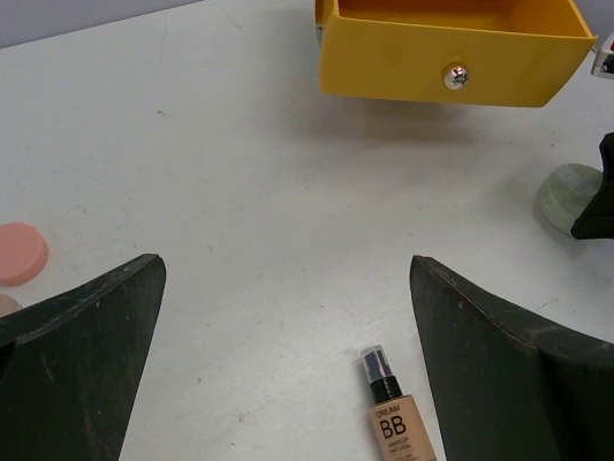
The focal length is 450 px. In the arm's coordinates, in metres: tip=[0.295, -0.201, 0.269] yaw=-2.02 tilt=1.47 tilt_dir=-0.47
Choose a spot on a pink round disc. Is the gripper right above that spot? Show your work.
Pink round disc: pixel (12, 254)
Where the gripper would land: (258, 411)
Gap right in the image ≈ -0.221 m
Gap up in the image ≈ 0.117 m
Image right, in the arm's axes = (cos(yaw), sin(yaw)) = (cos(-2.02), sin(-2.02)) = (-0.434, -0.901)
Image up, in the arm's axes = (-sin(yaw), cos(yaw)) = (0.901, -0.434)
Move = gap right * image right + gap up * image up = -0.221 * (-0.434, -0.901) + 0.117 * (0.901, -0.434) = (0.201, 0.148) m
Target = tip + move = (0.295, -0.201) + (0.201, 0.148) = (0.496, -0.053) m
Length of the move = sqrt(0.201^2 + 0.148^2) = 0.250 m
Lined up (within 0.02 m)? 0.250 >= 0.02, so no
